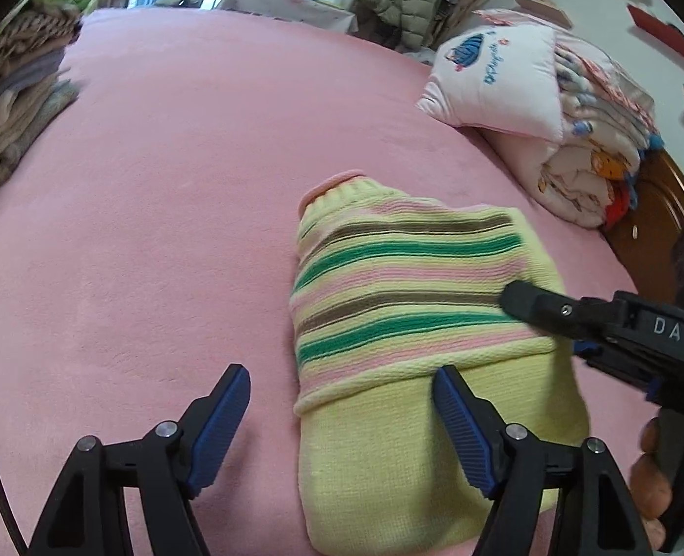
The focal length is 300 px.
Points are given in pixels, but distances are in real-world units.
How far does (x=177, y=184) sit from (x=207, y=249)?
0.083 m

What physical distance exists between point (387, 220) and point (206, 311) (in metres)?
0.125

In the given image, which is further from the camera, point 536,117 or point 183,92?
point 536,117

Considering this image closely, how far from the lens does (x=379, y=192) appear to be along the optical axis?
168mm

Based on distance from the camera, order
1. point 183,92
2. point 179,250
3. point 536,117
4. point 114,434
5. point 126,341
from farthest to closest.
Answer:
point 536,117 > point 183,92 > point 179,250 > point 126,341 > point 114,434

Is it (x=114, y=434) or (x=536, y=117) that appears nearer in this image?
(x=114, y=434)

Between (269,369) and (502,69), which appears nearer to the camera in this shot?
(269,369)

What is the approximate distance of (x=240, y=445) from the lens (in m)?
0.144

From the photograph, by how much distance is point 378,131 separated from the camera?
46.0 cm

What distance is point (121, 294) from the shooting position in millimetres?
160

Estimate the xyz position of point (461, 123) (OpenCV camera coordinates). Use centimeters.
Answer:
(30.2, -39.4, 65.6)

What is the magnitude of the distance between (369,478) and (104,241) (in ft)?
0.751

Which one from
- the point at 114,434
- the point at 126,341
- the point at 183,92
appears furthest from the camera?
the point at 183,92

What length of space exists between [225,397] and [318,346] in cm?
5.9

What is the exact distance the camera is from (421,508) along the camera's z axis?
98 millimetres

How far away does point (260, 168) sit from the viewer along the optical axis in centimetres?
28.8

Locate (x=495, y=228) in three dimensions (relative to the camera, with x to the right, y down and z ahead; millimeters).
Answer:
(85, -28, 151)

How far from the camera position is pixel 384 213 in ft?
0.520

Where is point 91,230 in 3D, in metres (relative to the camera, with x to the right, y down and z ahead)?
(-0.194, -0.040, 0.173)

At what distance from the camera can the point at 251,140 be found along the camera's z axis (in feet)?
1.020

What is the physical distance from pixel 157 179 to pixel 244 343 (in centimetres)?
17.5

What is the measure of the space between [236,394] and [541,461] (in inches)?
4.00

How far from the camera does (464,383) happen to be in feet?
0.324
